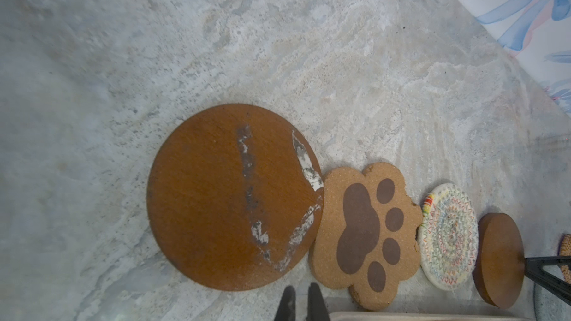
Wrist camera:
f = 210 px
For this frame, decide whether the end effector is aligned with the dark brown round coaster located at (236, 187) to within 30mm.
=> No.
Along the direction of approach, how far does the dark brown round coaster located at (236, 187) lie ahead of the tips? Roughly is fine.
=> Only counting the approach direction, the dark brown round coaster located at (236, 187) is forward of the fingertip plane by 51mm.
